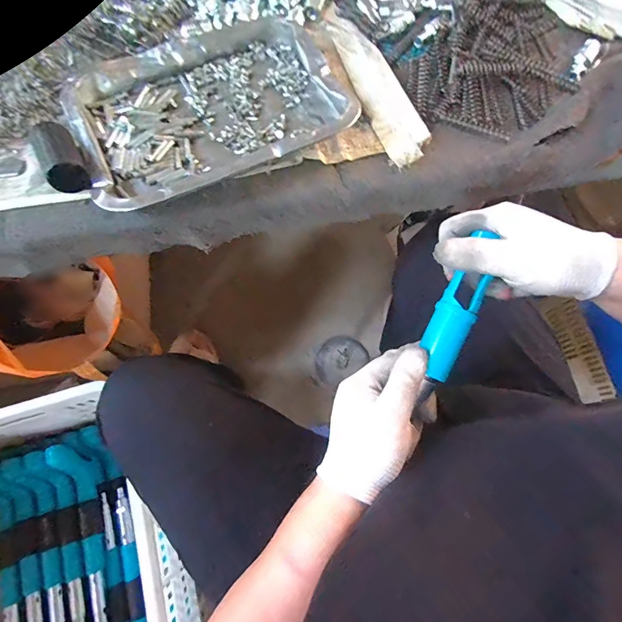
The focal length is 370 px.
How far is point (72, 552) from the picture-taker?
2.219ft

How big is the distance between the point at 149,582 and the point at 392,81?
0.696 meters

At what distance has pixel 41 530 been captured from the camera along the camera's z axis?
68.5 centimetres

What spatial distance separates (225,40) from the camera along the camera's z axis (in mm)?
408

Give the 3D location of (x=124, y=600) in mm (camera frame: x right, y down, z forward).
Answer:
(-343, 532, 675)

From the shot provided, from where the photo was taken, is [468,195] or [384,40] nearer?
[468,195]

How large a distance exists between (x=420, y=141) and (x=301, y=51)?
0.161m

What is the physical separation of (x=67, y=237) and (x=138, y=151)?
0.105 meters

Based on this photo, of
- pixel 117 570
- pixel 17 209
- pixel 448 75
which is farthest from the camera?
pixel 117 570

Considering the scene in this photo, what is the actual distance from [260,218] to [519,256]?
23.1 cm

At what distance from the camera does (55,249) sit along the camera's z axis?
1.145 ft

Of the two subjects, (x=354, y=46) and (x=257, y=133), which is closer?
(x=257, y=133)

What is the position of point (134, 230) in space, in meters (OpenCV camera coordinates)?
(-0.166, -0.076, 0.347)

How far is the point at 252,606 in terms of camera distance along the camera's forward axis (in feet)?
0.815

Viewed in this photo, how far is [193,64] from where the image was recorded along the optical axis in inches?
15.56

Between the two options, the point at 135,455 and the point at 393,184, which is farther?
the point at 135,455

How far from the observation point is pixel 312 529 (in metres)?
0.260

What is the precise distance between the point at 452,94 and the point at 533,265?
0.792 feet

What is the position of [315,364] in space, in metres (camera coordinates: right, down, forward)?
(0.012, 0.137, 0.936)

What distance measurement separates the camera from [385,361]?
30.2 centimetres

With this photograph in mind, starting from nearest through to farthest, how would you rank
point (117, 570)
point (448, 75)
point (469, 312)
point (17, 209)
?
1. point (469, 312)
2. point (17, 209)
3. point (448, 75)
4. point (117, 570)

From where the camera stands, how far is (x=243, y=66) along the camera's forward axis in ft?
1.310

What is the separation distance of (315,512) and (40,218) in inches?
13.80
